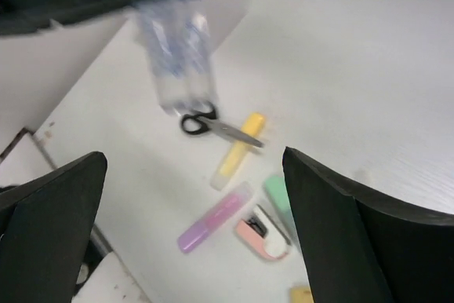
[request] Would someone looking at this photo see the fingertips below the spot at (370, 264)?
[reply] No.
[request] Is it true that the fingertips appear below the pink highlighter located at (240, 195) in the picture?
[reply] No.
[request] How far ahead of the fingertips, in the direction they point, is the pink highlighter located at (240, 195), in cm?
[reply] About 10.2 centimeters, forward only.
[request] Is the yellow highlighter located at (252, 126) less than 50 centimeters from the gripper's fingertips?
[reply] Yes
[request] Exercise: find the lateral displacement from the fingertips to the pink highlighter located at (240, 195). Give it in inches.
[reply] Roughly 2.1 inches to the right for the pink highlighter located at (240, 195).
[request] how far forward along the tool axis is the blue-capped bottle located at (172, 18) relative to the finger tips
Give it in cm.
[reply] Looks like 4.8 centimeters.
